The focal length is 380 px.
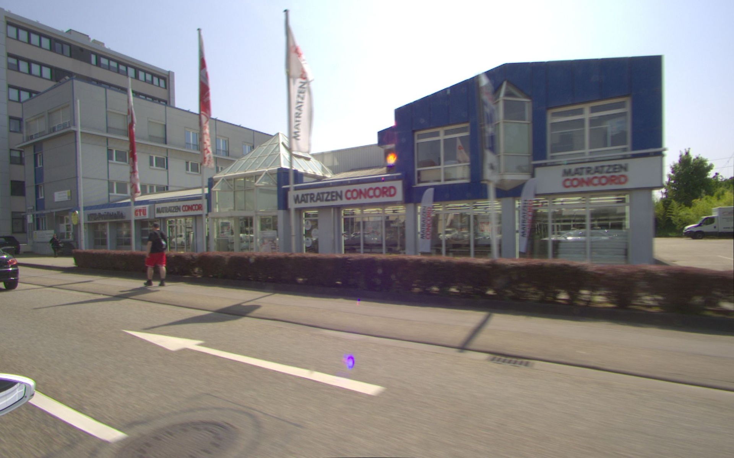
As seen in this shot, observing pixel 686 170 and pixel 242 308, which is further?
pixel 686 170

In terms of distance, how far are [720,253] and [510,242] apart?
605 inches

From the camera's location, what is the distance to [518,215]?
46.1ft

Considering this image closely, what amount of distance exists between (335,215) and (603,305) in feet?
42.7

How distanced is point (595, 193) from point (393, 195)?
7.40 metres

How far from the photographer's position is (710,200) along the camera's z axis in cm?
3918

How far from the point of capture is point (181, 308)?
7920 millimetres

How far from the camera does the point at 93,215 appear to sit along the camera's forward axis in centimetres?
2895

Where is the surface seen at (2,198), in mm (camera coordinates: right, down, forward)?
(-38523, -3792, 39638)

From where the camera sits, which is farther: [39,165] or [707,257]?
[39,165]

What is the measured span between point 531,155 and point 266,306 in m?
10.7

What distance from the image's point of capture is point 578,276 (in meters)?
6.58

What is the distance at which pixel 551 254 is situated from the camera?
1349 cm

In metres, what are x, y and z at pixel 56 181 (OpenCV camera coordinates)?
(-27.74, -4.65, 33.52)

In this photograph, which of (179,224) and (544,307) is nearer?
(544,307)

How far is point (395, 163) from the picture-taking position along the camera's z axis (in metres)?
17.8

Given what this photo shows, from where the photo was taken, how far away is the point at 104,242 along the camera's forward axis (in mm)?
32713

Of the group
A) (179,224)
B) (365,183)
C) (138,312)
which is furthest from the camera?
(179,224)

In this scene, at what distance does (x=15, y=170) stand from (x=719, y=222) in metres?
71.6

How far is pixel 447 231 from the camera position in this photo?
18900 millimetres

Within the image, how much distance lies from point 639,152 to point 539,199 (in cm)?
319

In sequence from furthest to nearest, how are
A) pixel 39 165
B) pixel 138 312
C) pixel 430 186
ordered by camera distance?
1. pixel 39 165
2. pixel 430 186
3. pixel 138 312

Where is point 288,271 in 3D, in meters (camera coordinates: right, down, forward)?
(-2.08, 0.89, 9.82)
